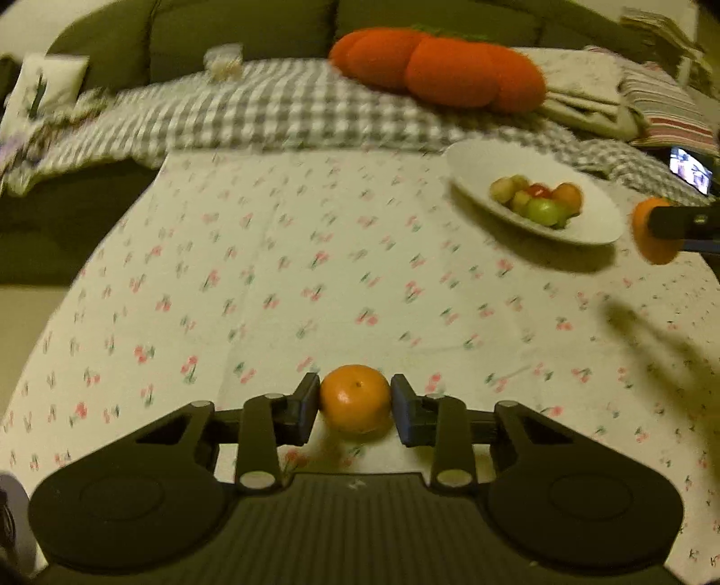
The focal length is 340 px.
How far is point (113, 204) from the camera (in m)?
0.442
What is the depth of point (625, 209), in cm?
36.5
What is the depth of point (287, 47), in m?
0.698
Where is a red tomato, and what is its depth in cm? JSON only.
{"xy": [536, 190], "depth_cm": 30.5}
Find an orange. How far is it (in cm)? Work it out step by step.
Location: (353, 393)
Edges: (355, 364), (355, 433)
Apparent size = 433 − 364 = 69 px
True size ≈ 3.1 cm
Depth = focal length × true size ÷ apparent size = 340 × 3.1 ÷ 69 = 15.3 cm
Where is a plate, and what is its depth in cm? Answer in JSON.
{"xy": [478, 161], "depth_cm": 34.8}
